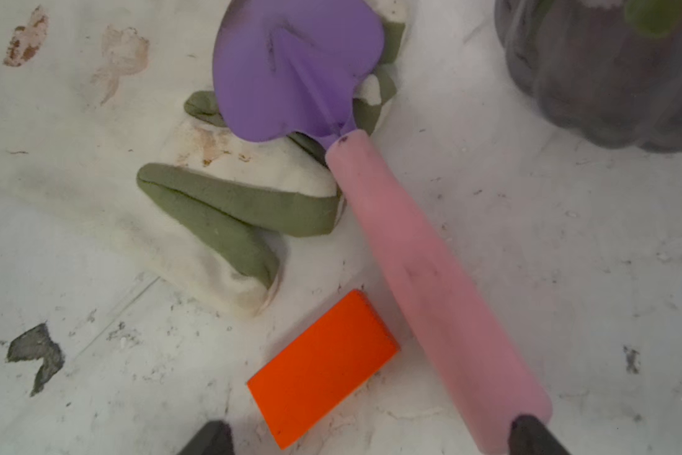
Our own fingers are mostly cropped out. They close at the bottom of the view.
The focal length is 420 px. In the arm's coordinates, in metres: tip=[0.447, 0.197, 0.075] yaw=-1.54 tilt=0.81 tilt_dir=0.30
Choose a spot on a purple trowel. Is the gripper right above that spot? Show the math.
Purple trowel: pixel (435, 290)
Spot straight below the gripper: (405, 402)
Error right in the image: about 0.015 m
Error up in the image: about 0.033 m
Image right, in the arm's axes = (cos(yaw), sin(yaw)) = (cos(-1.54), sin(-1.54)) = (0.031, -1.000)
Image up, in the arm's axes = (-sin(yaw), cos(yaw)) = (1.000, 0.031)
Move = error right * image right + error up * image up = 0.015 * (0.031, -1.000) + 0.033 * (1.000, 0.031) = (0.033, -0.014) m
Goal = tip + move = (0.447, 0.197) + (0.033, -0.014) = (0.480, 0.183) m
Length of the move = sqrt(0.033^2 + (-0.014)^2) = 0.036 m
Lined up (within 0.02 m)? 0.036 >= 0.02, so no
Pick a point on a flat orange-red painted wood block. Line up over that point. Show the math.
Flat orange-red painted wood block: pixel (322, 369)
Spot straight below the gripper: (405, 402)
Error right in the image: about -0.026 m
Error up in the image: about 0.011 m
Image right, in the arm's axes = (cos(yaw), sin(yaw)) = (cos(-1.54), sin(-1.54)) = (0.031, -1.000)
Image up, in the arm's axes = (-sin(yaw), cos(yaw)) = (1.000, 0.031)
Move = error right * image right + error up * image up = -0.026 * (0.031, -1.000) + 0.011 * (1.000, 0.031) = (0.010, 0.026) m
Goal = tip + move = (0.447, 0.197) + (0.010, 0.026) = (0.457, 0.223) m
Length of the move = sqrt(0.010^2 + 0.026^2) = 0.028 m
Lined up to begin with (within 0.02 m)? 0.028 >= 0.02, so no
